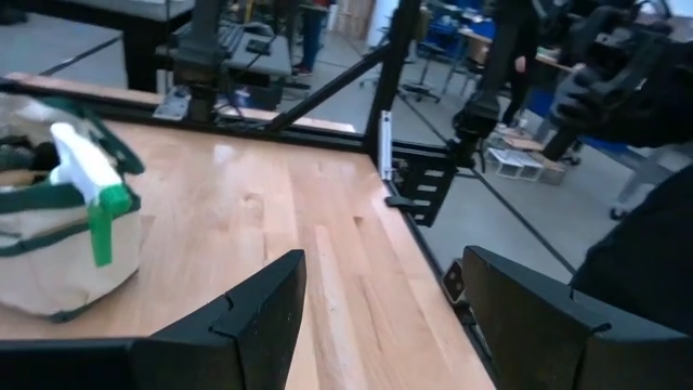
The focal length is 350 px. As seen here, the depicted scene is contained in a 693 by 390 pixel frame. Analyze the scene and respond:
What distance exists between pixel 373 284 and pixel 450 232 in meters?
1.915

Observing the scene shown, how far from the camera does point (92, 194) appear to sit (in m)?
0.224

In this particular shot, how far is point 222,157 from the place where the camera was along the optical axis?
2.029ft

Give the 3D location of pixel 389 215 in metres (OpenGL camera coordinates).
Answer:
(0.067, -0.028, -0.591)

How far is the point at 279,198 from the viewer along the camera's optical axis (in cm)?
55.1

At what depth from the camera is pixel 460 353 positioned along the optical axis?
379 millimetres

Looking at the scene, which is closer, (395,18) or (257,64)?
(395,18)

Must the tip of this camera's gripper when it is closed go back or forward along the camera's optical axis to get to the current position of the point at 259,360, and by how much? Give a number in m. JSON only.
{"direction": "back", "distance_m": 0.041}

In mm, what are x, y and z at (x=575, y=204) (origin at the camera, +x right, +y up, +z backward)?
(2051, -50, -3153)

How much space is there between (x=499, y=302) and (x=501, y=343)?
1.0 centimetres

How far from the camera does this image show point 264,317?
71mm

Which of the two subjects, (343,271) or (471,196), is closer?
(343,271)

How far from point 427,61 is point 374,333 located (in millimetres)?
5277

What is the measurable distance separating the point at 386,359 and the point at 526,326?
0.309 m

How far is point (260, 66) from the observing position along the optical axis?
0.976 m

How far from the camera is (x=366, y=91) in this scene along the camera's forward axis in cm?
452.6

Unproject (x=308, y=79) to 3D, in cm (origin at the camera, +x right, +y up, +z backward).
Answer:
(-48.7, 140.1, -412.3)

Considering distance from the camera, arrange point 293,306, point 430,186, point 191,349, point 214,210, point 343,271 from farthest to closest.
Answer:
point 430,186 > point 214,210 > point 343,271 > point 293,306 > point 191,349

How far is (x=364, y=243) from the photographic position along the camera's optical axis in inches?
19.93

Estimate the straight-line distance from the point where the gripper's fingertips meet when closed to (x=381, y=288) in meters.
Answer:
0.340

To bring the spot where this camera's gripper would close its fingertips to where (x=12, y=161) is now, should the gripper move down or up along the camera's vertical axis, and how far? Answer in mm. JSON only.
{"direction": "up", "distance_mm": 49}

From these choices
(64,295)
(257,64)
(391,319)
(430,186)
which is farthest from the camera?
(257,64)

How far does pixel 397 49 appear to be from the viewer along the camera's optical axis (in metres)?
0.675

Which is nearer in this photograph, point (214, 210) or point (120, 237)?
point (120, 237)

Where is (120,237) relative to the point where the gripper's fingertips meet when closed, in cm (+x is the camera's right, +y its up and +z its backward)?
(-19.8, -1.3, -17.6)

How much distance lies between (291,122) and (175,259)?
401 mm

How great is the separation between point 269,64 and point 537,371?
1.055 meters
